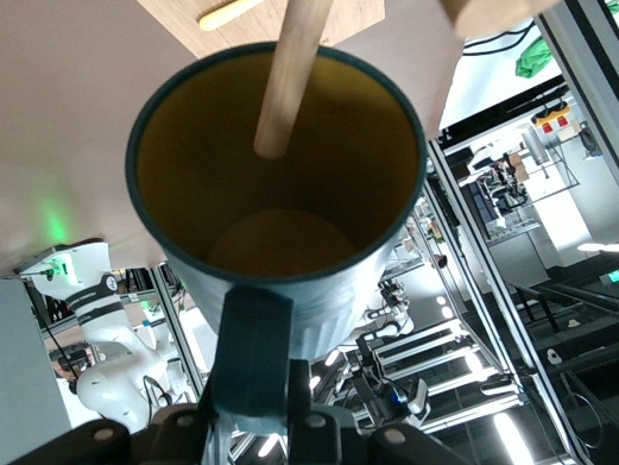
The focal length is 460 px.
I want to know how far the cup at pixel (273,187) is from the camera. (Unit: millimetres) A rough figure will do. Tell me briefly. It's 202 millimeters away.
Compute the norm of the vector from the cup at pixel (273,187) to the point at (517,385). (Unit: millimetres) A rough figure will do. Tell me briefly. That's roughly 1686 millimeters.
Would you say the point at (118,415) is behind the point at (134,101), depth-wise, from the camera's view? True or false? true
Which one is deeper in the image, the point at (194,89) or the point at (467,50)? Tell me briefly. The point at (467,50), by depth.
How far apart, point to point, are the point at (260,247) and the point at (467,50) (millimetres)? A rough figure will do. Tell me briefly. About 922 millimeters apart.
